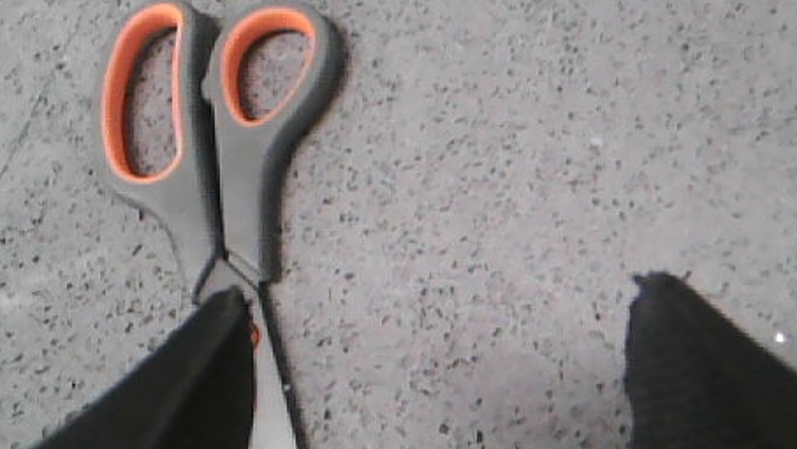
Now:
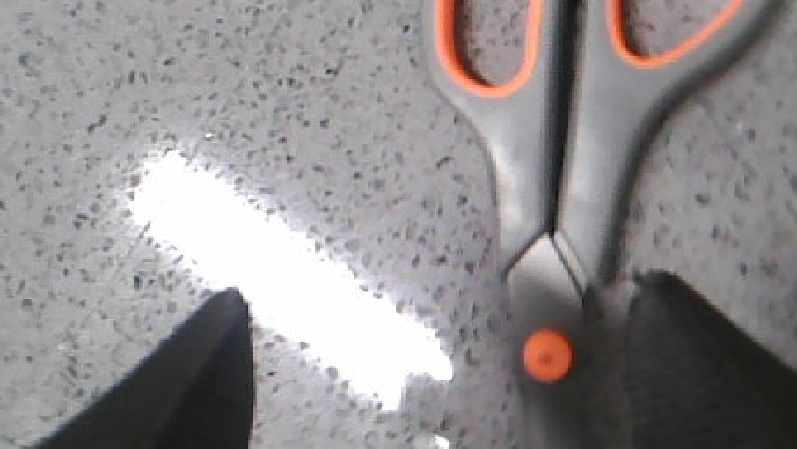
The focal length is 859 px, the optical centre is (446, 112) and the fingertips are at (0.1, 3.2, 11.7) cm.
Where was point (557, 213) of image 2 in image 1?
[225, 241]
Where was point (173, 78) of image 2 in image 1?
out of view
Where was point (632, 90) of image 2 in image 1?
[255, 139]
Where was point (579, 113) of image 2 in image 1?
[222, 168]
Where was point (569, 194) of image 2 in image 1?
[228, 223]
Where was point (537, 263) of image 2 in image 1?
[217, 279]
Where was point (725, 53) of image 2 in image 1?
[310, 99]
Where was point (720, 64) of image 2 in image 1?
[312, 110]
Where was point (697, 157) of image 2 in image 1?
[318, 176]
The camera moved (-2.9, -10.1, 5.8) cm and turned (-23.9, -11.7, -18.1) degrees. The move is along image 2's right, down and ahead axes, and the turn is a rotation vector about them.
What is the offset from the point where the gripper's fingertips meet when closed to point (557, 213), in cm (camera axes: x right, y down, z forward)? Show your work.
In image 1: (225, 241)
Lens distortion: small
Without the rotation = (225, 241) rotated by (23.9, 11.7, 18.1) degrees = (428, -166)
Parallax in y = -166 - 213 = -379 px
Pixels from centre = -166 - 112 = -278 px
Depth = (focal length · move down - pixels from centre · move ahead) / parallax = (859 · (-10.1) - (-278) · 5.8) / (-379) = (-8675.9 - (-1612.4)) / (-379) = -7063.5 / (-379) = 18.6 cm
Right of the camera = (x - centre x) · depth / focal length = (557 - 446) · 18.6 / 859 = 2.4 cm
Down from the camera = (y - centre y) · depth / focal length = (213 - 112) · 18.6 / 859 = 2.2 cm
From the fingertips = (right, down, depth) - fingertips = (2.4, 2.2, 18.6) - (0.1, 3.2, 11.7) = (2.3, -1.0, 6.9) cm
Between the fingers? no
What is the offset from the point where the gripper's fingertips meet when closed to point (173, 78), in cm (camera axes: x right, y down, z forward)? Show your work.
In image 1: out of view, so can't triangulate
Estimated depth ≈ 21.8 cm
Right of the camera = (x - centre x) · depth / focal length = (173 - 446) · 21.8 / 859 = -6.9 cm
Down from the camera = (y - centre y) · depth / focal length = (78 - 112) · 21.8 / 859 = -0.9 cm
From the fingertips = (right, down, depth) - fingertips = (-6.9, -0.9, 21.8) - (0.1, 3.2, 11.7) = (-7.0, -4.1, 10.1) cm
Between the fingers? no
